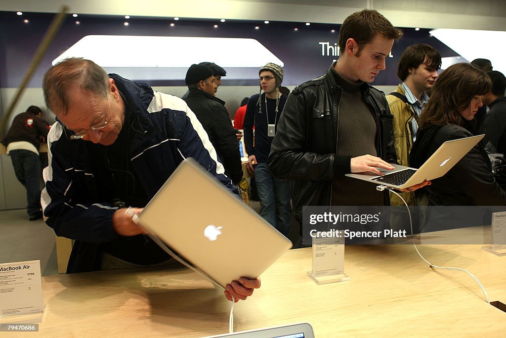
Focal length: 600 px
**Question:** How far off is the price card stand at (328,260) from whoever took this picture?
**Answer:** That's 1.8 meters.

**Question:** Does the camera see the silver macbook air laptop at (211,226) at a greater distance than the point at (292,105)? Answer yes or no.
**Answer:** No

**Question:** does the point at (291,288) sit further than 3.2 meters away from the lens
Answer yes or no.
**Answer:** No

**Question:** camera to the point at (52,93) distance pls
**Answer:** Around 1.7 meters.

